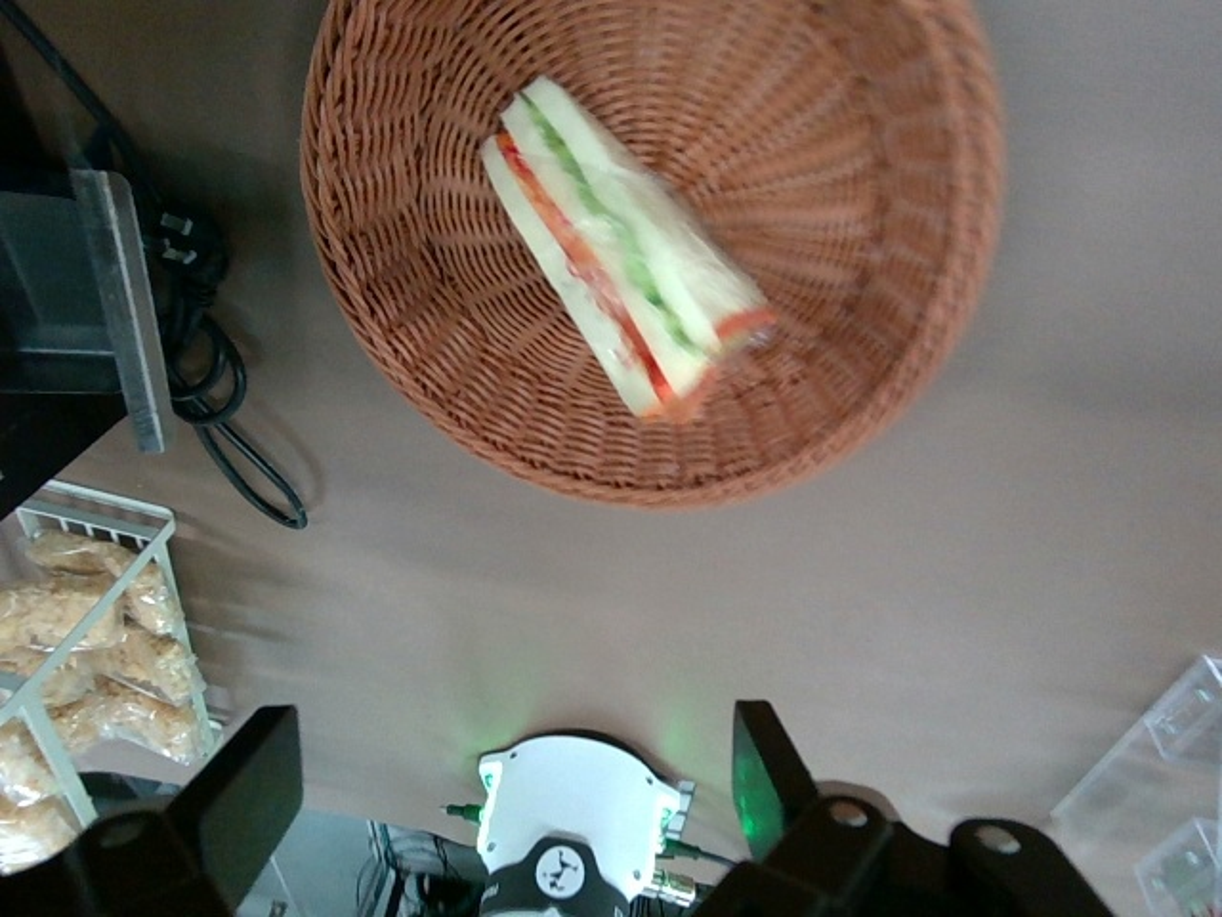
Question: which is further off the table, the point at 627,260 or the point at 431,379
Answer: point at 627,260

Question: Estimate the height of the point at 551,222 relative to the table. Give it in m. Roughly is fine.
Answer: 0.08

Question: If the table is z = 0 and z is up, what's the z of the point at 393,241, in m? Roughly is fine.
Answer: 0.03

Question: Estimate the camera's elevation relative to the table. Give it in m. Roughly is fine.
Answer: 0.37

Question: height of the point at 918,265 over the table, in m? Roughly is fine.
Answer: 0.05

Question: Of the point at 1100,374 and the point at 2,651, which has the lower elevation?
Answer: point at 1100,374

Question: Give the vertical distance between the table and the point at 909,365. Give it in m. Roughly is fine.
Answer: 0.06

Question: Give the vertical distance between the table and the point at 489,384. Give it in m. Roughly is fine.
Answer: 0.03

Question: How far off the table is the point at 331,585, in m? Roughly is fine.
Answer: 0.00

